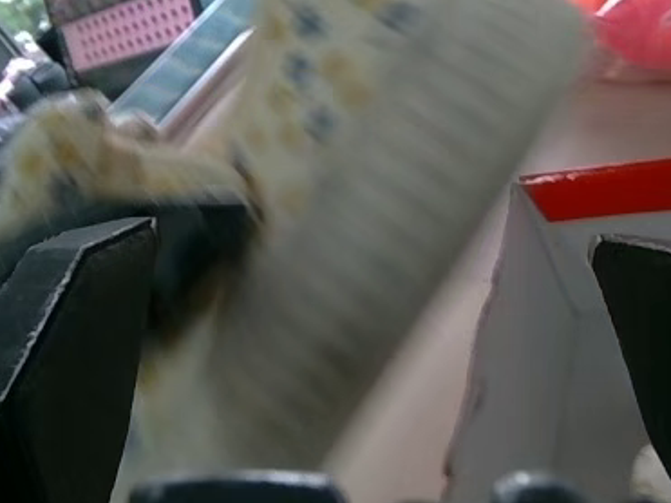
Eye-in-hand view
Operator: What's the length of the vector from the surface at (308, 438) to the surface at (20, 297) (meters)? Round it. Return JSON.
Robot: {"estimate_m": 0.09}
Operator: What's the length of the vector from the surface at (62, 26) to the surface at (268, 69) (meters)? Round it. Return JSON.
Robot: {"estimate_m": 0.78}
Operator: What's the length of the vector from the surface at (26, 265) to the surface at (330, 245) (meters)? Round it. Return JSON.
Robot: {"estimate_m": 0.08}
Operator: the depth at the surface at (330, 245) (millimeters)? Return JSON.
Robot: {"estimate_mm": 148}
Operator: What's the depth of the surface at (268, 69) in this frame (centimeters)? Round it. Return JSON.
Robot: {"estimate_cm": 17}
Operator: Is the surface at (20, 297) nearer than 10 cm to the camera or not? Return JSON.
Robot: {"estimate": true}
